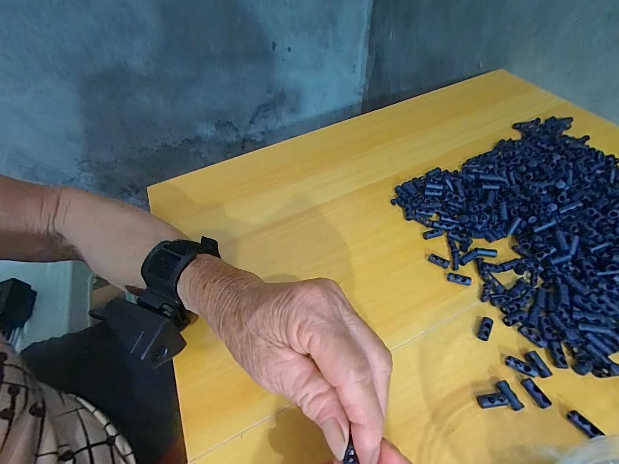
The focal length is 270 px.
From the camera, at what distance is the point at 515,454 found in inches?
6.93

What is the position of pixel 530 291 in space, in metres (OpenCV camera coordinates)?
(0.191, 0.051, 0.232)

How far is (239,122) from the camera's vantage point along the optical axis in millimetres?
809

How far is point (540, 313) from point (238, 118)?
2.685 ft

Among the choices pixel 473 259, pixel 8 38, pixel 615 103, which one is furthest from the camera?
pixel 8 38

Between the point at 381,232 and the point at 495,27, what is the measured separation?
1.408 ft

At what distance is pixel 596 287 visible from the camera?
225 millimetres

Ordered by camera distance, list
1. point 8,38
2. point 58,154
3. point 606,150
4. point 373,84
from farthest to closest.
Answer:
point 373,84 → point 58,154 → point 8,38 → point 606,150

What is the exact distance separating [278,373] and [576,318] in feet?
0.788

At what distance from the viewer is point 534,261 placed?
246 mm

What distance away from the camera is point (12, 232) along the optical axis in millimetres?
222

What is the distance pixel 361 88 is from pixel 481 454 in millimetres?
891

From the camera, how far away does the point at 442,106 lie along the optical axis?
0.412m

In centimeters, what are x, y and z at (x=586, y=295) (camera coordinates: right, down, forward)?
(22.6, 5.2, 22.0)

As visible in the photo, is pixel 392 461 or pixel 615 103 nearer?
pixel 392 461

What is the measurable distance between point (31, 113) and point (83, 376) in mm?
633

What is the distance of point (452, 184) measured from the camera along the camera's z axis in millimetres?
297

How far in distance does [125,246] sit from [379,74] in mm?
830

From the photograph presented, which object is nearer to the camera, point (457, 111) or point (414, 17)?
point (457, 111)

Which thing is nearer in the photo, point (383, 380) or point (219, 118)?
point (383, 380)

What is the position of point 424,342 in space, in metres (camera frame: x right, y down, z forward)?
(0.094, 0.090, 0.220)

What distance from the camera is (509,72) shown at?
45.8cm

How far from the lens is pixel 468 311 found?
0.232 metres
